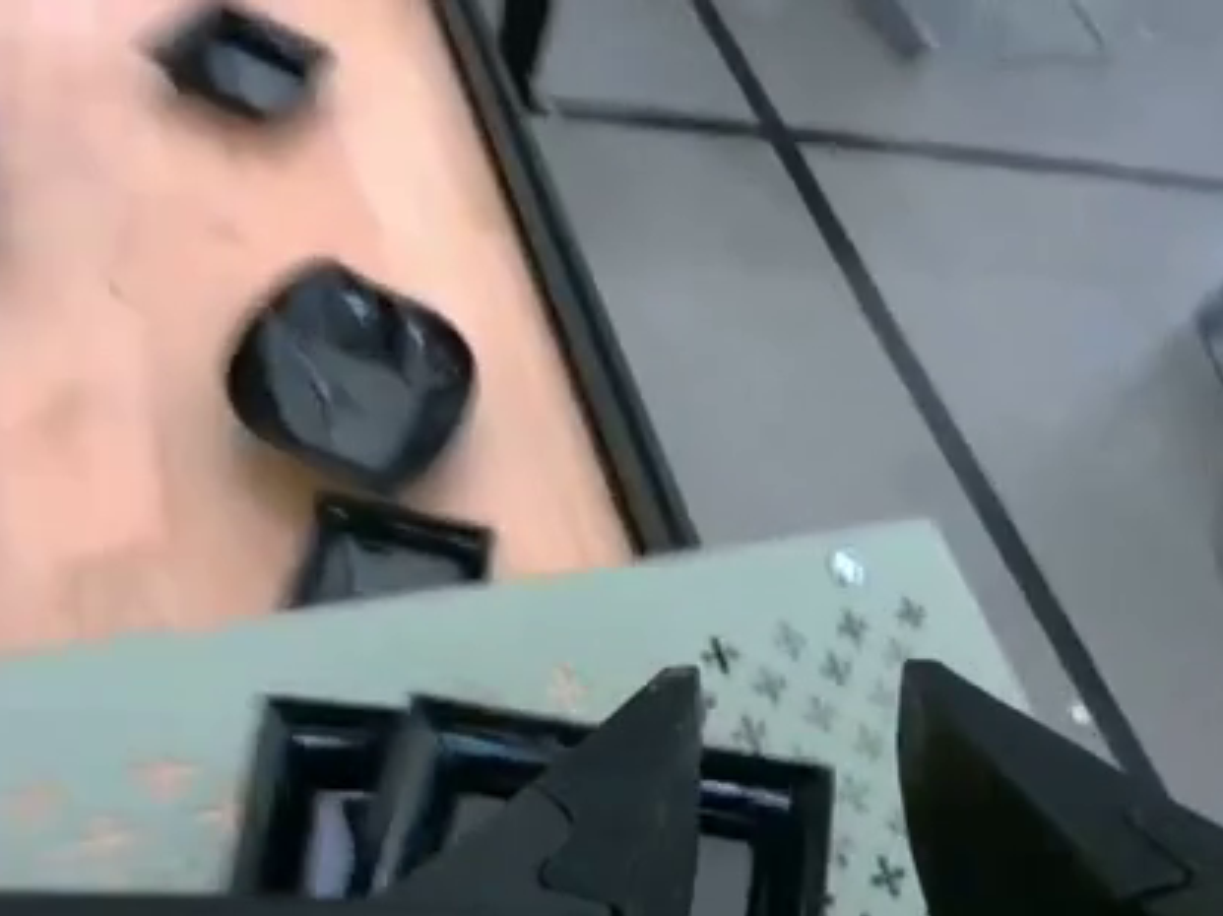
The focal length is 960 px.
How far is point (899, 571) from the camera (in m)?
0.216
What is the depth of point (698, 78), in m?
2.230
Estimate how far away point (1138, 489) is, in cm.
198.4
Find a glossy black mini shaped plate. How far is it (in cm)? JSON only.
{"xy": [350, 367], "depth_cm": 35.0}
